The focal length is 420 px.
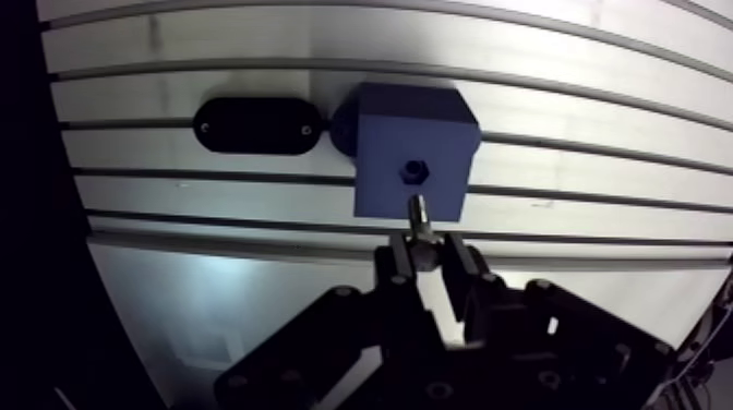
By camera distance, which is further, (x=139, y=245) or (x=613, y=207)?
(x=139, y=245)

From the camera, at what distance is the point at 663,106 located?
0.976 ft

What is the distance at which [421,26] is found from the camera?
10.96 inches

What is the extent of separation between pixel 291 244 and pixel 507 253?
21.1 cm

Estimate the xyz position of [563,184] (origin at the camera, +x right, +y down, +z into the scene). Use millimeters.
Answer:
(192, -22, 343)

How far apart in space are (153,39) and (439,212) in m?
0.256

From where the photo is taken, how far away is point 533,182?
0.344m

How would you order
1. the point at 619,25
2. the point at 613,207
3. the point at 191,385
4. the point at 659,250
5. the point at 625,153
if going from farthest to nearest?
1. the point at 191,385
2. the point at 659,250
3. the point at 613,207
4. the point at 625,153
5. the point at 619,25

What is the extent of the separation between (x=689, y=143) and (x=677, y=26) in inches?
4.76

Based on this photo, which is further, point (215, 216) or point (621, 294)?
point (621, 294)

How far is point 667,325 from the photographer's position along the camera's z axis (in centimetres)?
43.6

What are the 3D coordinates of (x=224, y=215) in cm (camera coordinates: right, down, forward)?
(-11.8, 0.6, 37.8)

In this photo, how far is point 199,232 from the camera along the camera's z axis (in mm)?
391

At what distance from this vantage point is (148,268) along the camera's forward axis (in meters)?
0.404

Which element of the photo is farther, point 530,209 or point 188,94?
point 530,209

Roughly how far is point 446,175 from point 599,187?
0.613 ft

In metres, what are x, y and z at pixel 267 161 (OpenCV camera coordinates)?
(-0.070, -0.040, 0.346)

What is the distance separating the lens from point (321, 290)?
41.1cm

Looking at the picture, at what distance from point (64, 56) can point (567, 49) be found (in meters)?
0.423

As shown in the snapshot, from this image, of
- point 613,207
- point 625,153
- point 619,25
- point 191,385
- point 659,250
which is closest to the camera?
point 619,25

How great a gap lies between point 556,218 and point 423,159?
18.6 cm

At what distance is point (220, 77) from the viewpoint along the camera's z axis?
305 mm

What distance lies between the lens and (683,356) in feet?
1.545
